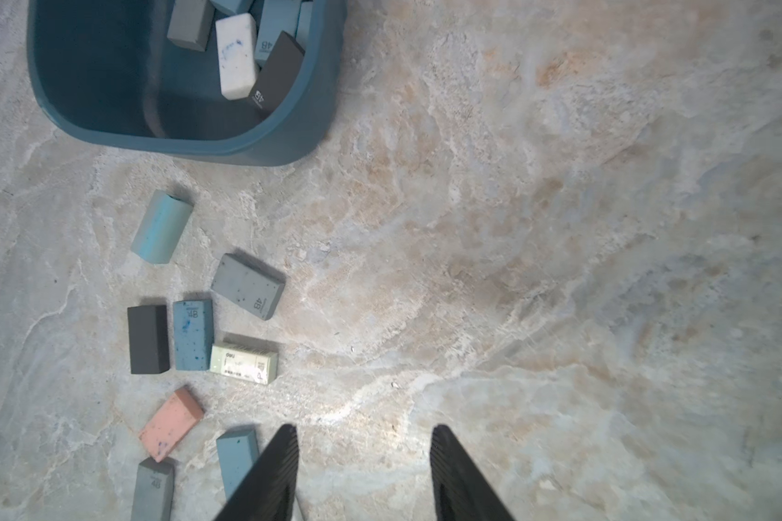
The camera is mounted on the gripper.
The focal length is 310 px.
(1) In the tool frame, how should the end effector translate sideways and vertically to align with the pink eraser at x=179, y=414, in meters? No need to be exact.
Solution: 0.13 m to the left, 0.09 m down
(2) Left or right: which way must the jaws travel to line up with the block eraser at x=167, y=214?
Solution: left
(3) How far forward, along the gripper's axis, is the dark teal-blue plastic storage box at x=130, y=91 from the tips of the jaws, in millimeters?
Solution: around 172 mm
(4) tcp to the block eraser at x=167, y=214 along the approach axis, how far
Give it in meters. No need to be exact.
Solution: around 0.14 m
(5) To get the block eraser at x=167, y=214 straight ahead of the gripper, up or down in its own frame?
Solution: up
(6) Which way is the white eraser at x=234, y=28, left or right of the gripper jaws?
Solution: left
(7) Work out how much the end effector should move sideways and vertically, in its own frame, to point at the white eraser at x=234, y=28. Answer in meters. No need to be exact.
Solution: 0.09 m to the left, 0.13 m up
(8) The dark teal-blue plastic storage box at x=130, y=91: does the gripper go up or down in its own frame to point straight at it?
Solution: up
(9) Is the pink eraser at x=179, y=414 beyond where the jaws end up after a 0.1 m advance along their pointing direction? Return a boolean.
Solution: false
